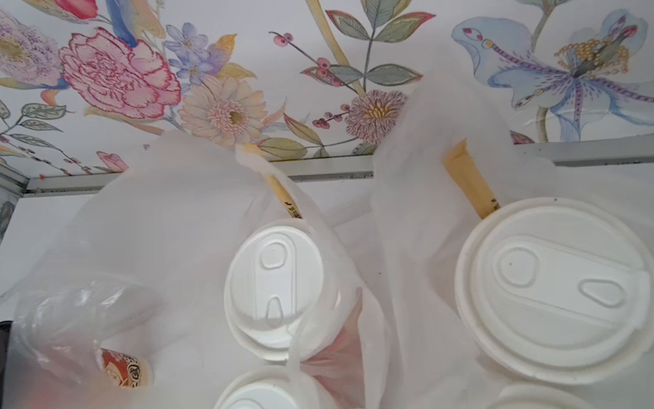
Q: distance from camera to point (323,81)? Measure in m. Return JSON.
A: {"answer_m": 0.41}
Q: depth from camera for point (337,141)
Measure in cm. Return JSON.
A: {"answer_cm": 50}
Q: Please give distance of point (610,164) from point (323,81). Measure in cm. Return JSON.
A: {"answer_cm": 28}
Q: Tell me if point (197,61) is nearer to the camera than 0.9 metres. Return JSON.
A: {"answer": true}
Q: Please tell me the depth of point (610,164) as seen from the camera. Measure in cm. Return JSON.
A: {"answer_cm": 39}
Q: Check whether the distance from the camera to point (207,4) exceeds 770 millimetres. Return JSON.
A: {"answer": false}
